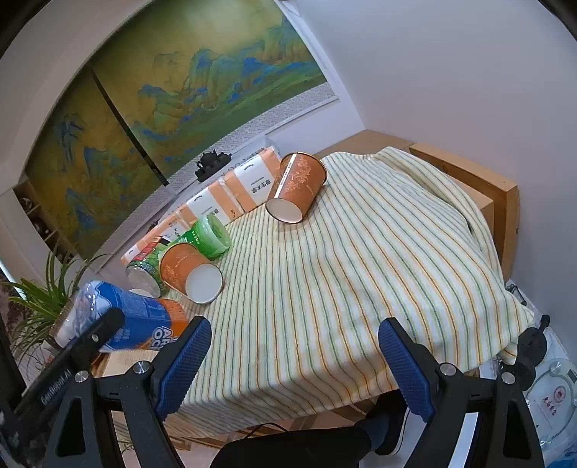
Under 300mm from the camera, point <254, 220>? No
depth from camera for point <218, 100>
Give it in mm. The depth is 1485mm.
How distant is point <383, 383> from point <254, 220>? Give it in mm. My estimate is 333mm.
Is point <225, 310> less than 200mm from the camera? No
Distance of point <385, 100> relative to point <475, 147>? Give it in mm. Looks like 655mm.
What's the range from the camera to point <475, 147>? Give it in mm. Approximately 628mm.
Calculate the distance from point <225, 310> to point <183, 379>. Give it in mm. It comes to 182mm.
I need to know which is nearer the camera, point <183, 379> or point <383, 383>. Point <183, 379> sits closer.
